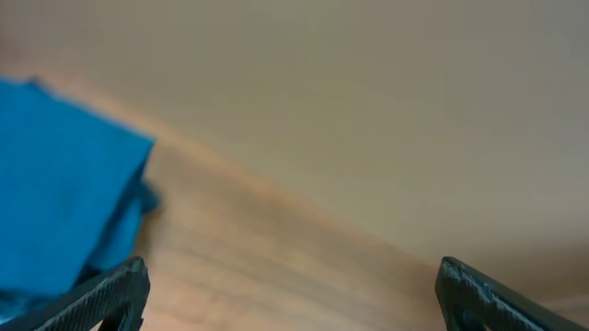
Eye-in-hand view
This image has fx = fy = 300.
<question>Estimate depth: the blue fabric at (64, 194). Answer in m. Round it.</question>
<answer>Roughly 0.35 meters from the viewpoint.</answer>
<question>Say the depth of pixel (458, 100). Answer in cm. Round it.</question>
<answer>Looks like 49 centimeters.</answer>
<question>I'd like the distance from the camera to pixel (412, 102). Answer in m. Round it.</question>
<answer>Somewhere near 0.50 meters.</answer>
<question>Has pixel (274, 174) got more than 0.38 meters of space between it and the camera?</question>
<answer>yep</answer>
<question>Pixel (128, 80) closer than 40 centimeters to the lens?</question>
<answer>nope</answer>
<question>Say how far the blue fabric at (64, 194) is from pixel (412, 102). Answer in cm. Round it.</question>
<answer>About 52 centimeters.</answer>
